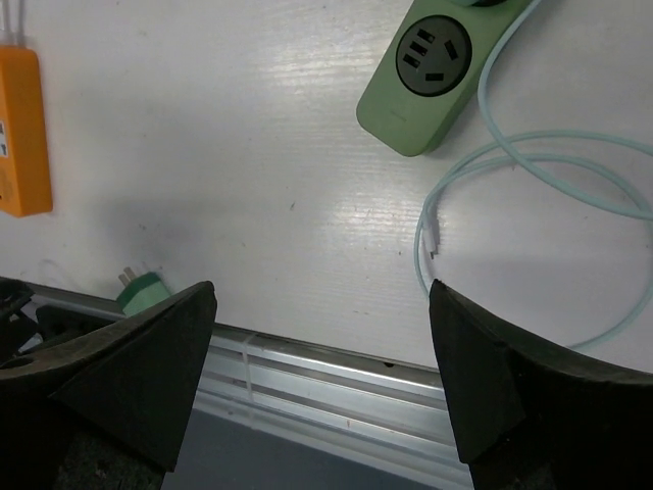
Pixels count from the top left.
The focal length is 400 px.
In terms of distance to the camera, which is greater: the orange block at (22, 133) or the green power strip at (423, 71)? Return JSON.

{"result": "orange block"}

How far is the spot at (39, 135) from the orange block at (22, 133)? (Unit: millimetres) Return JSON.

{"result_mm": 14}

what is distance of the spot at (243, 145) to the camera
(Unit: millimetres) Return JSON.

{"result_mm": 292}

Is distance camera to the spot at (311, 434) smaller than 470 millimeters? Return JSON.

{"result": true}

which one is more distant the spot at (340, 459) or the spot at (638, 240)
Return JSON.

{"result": "spot at (340, 459)"}

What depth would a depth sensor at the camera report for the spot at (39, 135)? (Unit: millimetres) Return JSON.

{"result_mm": 383}

